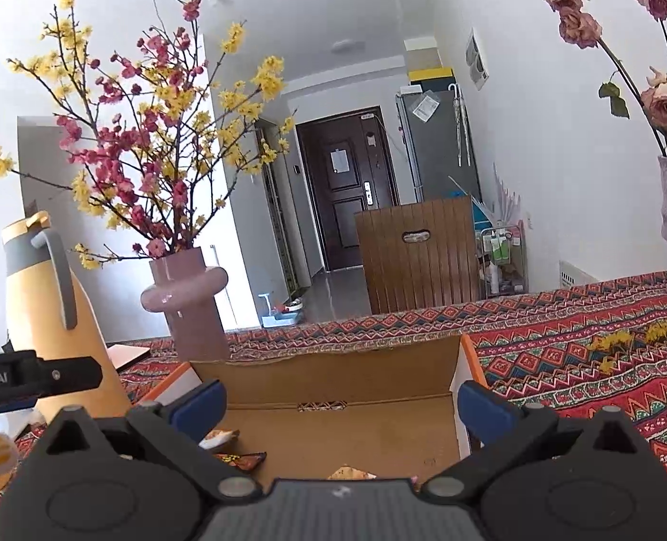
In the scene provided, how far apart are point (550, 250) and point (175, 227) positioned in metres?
1.552

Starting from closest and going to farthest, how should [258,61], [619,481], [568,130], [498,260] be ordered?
1. [619,481]
2. [568,130]
3. [498,260]
4. [258,61]

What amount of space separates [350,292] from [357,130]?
2258 mm

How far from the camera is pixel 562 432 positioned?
68 mm

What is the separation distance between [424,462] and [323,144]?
475.3 centimetres

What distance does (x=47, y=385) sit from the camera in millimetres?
122

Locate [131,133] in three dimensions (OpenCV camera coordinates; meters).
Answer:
(-0.259, -0.181, 0.380)

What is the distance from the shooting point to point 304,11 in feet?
8.370

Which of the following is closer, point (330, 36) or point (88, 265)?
point (88, 265)

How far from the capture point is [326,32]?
3009 mm

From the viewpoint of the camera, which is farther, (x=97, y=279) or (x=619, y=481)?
(x=97, y=279)

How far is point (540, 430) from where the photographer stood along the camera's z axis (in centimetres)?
6.7

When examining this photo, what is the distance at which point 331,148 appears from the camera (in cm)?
462.8

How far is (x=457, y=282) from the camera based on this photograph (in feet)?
3.679

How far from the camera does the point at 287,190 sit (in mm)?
4025

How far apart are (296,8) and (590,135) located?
2709 mm

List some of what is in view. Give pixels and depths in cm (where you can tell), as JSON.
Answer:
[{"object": "pale packet", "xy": [217, 439]}, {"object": "dark orange packet", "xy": [242, 460], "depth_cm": 29.5}]

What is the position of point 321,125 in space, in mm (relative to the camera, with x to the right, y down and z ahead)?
(-172, -1968, 4542)
